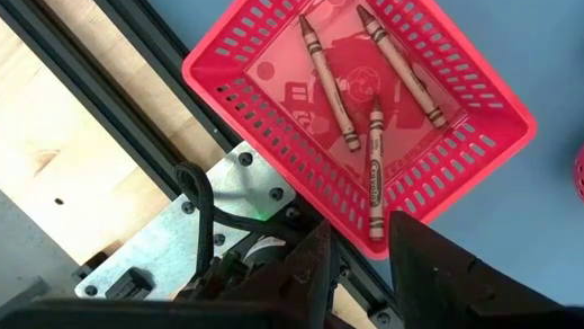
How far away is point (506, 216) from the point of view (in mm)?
245

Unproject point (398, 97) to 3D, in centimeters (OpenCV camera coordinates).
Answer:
(6.9, -4.3, 23.1)

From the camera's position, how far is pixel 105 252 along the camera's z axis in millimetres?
298

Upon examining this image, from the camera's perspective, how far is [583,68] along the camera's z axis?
0.21m

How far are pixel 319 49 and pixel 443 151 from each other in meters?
0.10

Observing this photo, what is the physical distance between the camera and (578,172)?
0.20 m

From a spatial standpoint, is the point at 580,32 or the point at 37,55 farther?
the point at 37,55

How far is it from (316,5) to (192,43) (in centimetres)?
8.6

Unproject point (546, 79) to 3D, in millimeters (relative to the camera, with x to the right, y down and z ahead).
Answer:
(160, -54, 218)

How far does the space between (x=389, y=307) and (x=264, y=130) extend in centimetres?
15.3

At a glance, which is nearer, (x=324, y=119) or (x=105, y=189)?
(x=324, y=119)

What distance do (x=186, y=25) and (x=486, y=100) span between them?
0.19m

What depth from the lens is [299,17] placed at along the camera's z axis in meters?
0.23

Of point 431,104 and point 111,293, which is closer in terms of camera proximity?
point 431,104

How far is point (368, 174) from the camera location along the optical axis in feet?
0.81

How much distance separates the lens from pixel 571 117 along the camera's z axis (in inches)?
8.70

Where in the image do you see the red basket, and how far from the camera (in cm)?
(448,72), 20.0 cm

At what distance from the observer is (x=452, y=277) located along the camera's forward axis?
64 millimetres
